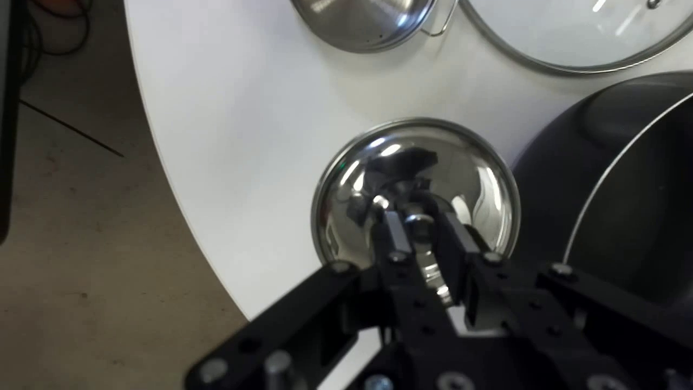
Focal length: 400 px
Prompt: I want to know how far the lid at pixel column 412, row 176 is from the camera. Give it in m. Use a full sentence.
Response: In camera coordinates, the lid at pixel column 412, row 176 has a depth of 0.187 m.

